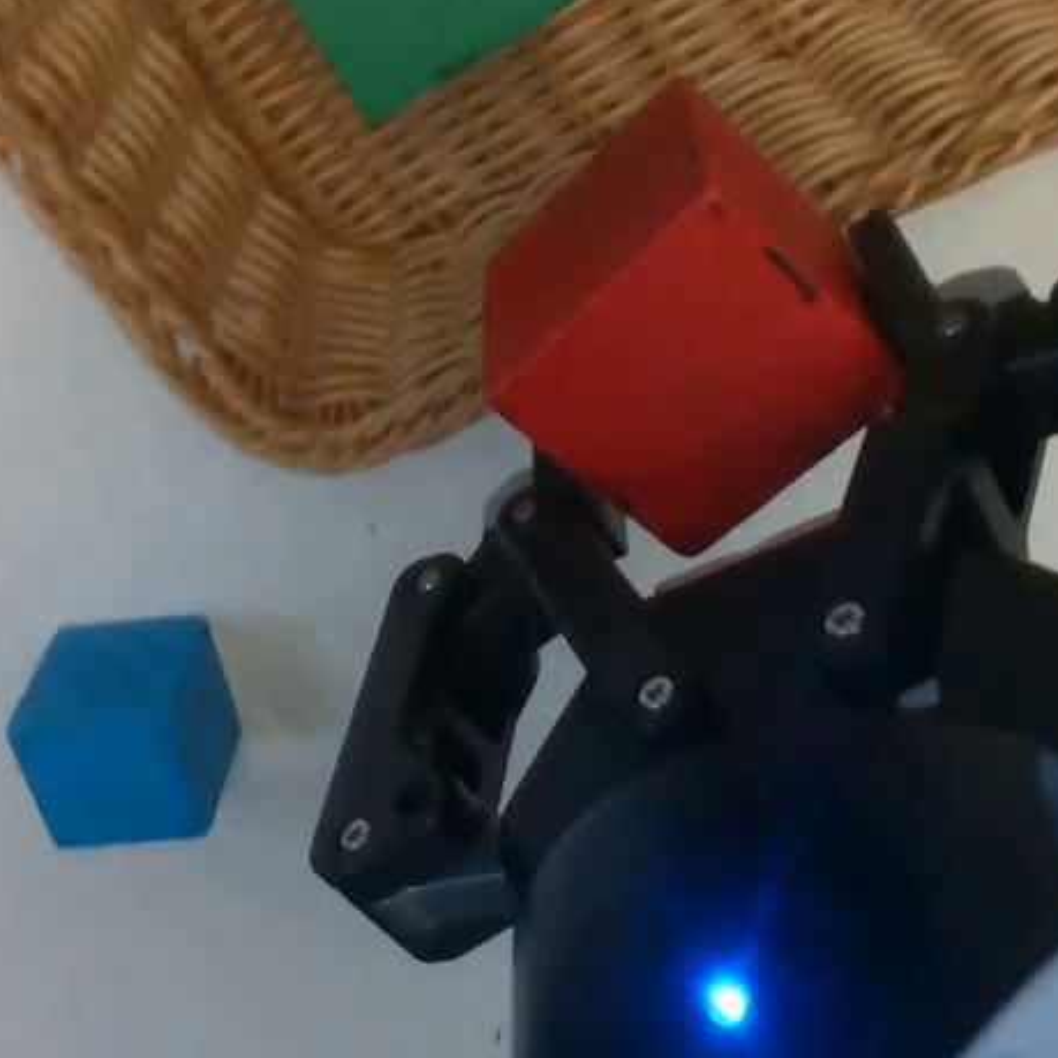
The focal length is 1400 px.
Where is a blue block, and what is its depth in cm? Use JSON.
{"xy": [125, 724], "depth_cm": 41.1}
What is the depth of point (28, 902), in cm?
52.9
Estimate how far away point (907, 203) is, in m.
0.29
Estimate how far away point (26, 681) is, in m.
0.47
